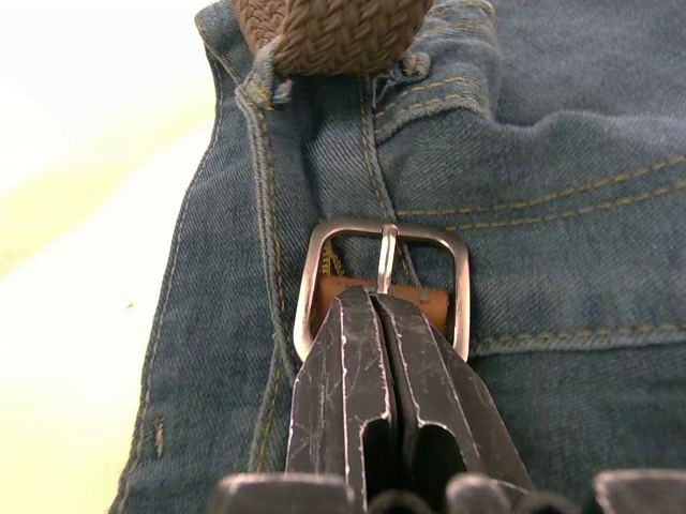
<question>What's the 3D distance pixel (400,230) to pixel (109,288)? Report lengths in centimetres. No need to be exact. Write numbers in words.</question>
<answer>nine centimetres</answer>
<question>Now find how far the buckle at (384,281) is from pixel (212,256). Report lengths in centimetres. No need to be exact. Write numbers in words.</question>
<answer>five centimetres</answer>
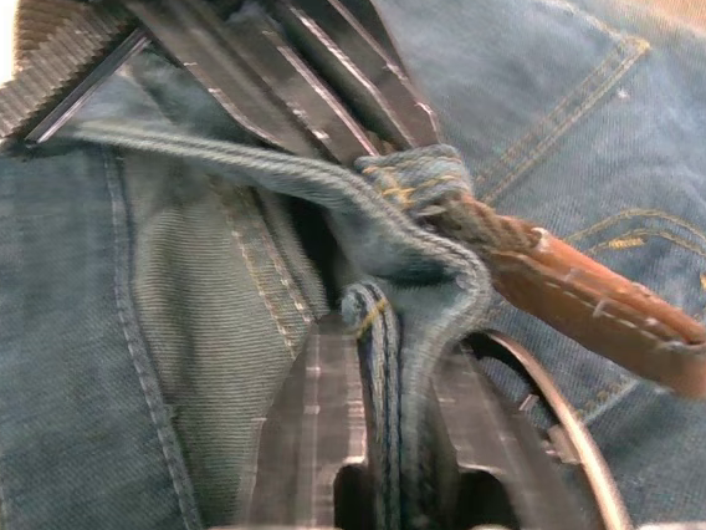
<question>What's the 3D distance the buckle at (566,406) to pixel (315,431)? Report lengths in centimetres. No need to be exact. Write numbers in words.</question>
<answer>four centimetres</answer>
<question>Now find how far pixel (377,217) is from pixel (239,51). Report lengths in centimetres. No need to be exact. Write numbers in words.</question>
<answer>four centimetres</answer>
